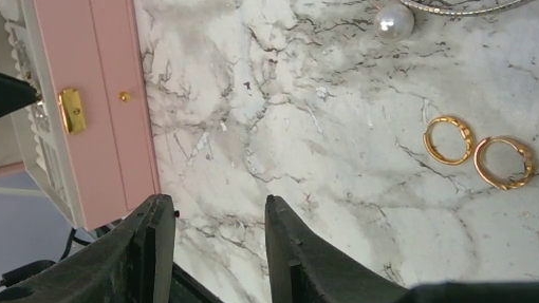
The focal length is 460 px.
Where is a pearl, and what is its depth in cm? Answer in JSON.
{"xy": [394, 21], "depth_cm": 18.1}
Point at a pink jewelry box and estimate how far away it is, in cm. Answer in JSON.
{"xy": [77, 138], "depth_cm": 37.9}
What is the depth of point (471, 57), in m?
0.172
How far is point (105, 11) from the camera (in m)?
0.362
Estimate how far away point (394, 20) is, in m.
0.181
